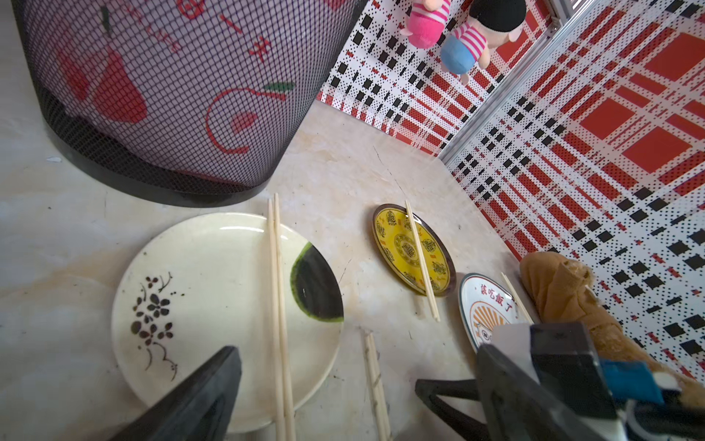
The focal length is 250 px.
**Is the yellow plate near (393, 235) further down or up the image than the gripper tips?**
The yellow plate near (393, 235) is further up in the image.

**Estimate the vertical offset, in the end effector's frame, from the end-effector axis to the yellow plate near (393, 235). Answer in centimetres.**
Move 9.8 cm down.

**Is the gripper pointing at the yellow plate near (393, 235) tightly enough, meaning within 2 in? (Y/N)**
N

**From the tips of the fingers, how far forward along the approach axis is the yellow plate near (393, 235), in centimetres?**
Estimated 25.4 cm.

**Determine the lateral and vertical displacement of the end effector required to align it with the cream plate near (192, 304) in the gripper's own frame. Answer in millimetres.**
The gripper should go 111 mm to the left and 36 mm down.

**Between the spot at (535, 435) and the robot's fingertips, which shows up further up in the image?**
In the image, the robot's fingertips appear further up.

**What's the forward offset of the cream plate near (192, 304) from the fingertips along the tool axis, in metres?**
0.063 m or so.

